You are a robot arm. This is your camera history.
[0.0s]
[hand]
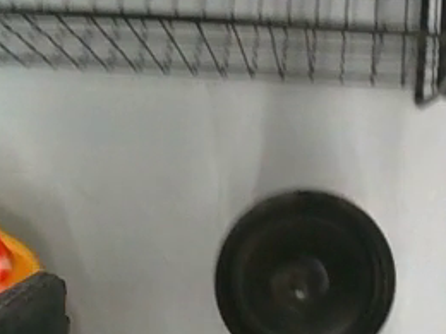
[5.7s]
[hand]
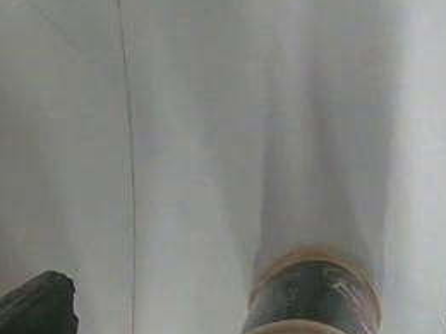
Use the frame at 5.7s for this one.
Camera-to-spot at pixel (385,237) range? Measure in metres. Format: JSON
{"answer_m": 0.22}

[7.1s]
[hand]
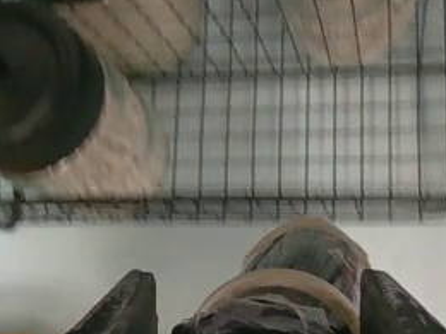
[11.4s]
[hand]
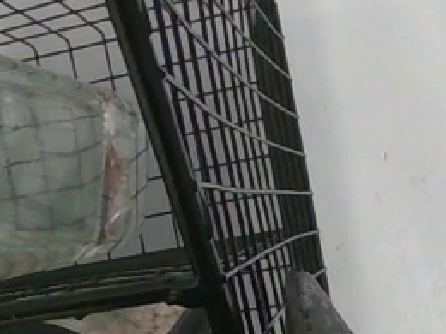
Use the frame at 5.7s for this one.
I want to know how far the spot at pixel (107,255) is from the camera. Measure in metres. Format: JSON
{"answer_m": 0.24}

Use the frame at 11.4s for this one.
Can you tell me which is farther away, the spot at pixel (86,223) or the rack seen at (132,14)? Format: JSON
{"answer": "spot at pixel (86,223)"}

